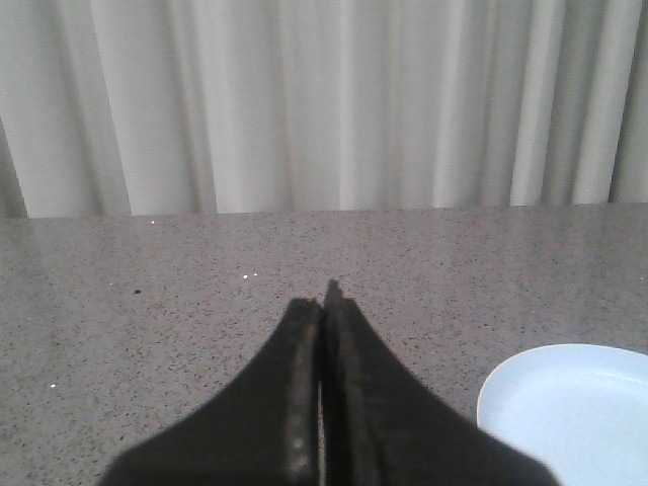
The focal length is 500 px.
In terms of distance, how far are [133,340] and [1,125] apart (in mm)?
436

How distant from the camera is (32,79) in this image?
670 millimetres

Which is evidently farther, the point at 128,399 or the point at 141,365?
the point at 141,365

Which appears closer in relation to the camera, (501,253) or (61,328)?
(61,328)

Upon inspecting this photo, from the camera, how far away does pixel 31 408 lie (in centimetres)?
38.8

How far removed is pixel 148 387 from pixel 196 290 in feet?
0.482

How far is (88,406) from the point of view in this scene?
38.7cm

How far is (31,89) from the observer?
2.211ft

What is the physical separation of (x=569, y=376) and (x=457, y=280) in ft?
0.522

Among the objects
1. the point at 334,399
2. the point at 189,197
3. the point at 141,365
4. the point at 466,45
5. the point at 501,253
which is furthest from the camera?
the point at 189,197

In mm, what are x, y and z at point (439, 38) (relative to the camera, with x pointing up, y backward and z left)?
(231, -635, -146)

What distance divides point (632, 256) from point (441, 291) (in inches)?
9.00

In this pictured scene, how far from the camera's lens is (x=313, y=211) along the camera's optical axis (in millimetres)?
731

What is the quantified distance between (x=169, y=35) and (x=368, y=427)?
2.251 feet

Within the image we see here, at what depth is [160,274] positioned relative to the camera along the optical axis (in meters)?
0.571

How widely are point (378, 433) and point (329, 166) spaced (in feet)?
2.137

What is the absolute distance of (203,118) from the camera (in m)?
0.697

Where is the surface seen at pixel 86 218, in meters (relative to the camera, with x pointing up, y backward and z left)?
(0.004, -0.744, 0.355)

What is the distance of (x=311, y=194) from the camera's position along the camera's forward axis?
0.735 m

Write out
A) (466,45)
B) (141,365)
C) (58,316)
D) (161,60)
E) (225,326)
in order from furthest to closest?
(161,60) > (466,45) > (58,316) > (225,326) > (141,365)

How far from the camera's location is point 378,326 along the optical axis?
46.1 centimetres

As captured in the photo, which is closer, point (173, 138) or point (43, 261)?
point (43, 261)

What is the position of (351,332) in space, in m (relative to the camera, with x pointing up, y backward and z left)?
(-0.022, -0.098, -0.005)
